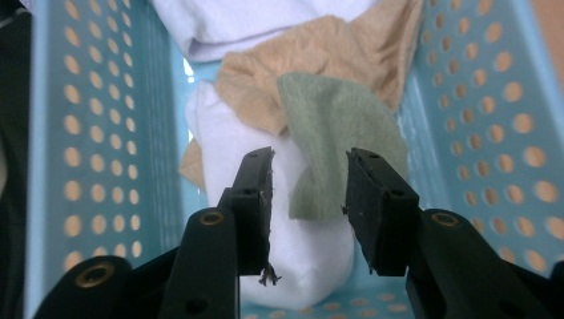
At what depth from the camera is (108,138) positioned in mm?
154

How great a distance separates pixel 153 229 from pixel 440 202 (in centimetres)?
18.4

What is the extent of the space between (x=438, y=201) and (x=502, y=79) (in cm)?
8.3

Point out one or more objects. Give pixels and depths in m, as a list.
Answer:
- blue basket [491,133]: 0.144 m

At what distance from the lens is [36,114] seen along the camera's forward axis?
0.12 metres

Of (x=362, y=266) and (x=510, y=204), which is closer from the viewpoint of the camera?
(x=510, y=204)

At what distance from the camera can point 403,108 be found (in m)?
0.20

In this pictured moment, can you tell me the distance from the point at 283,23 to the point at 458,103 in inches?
4.84

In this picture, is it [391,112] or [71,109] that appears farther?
[391,112]

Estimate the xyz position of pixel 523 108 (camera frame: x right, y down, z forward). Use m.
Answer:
(0.105, -0.022, 0.125)

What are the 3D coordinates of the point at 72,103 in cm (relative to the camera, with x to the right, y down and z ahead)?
(-9.6, -2.6, 13.2)

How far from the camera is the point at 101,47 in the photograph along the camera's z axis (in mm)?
160

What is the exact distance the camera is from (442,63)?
0.17 meters

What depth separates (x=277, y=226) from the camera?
16.3 cm

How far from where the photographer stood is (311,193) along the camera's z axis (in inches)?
5.71

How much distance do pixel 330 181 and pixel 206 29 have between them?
5.38 inches

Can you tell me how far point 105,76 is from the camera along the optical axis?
0.16 m

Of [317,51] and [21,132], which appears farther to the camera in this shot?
[21,132]
